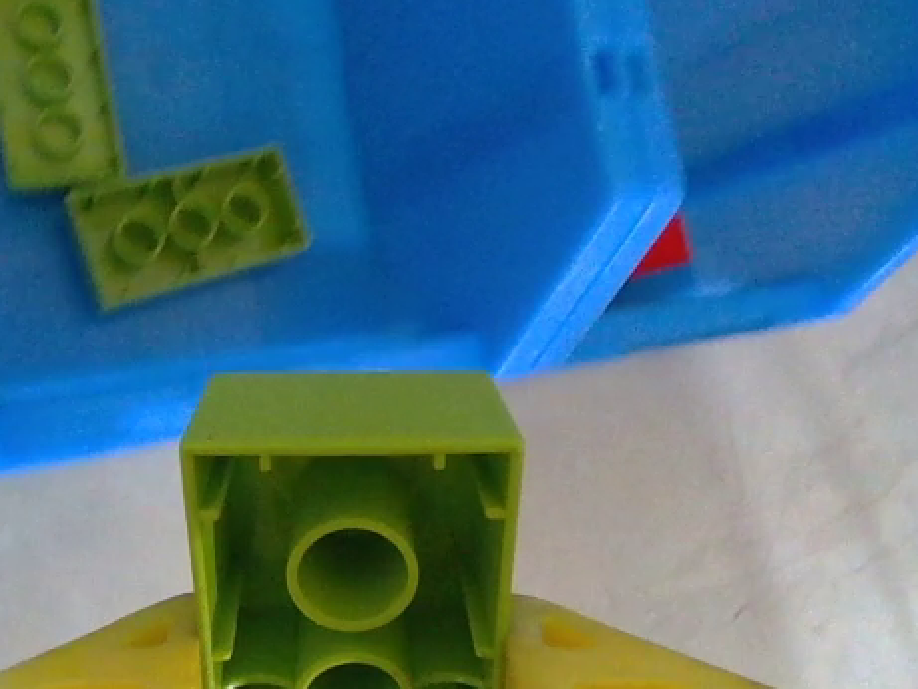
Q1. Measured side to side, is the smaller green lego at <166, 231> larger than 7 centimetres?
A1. No.

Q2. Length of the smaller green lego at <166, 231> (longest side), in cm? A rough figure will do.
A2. ~6 centimetres.

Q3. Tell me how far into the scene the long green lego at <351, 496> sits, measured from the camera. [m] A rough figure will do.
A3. ~0.08 metres.

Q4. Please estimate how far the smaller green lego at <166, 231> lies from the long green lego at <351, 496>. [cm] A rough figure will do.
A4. ~16 centimetres.

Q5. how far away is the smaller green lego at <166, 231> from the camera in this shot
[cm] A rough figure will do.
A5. ~22 centimetres.

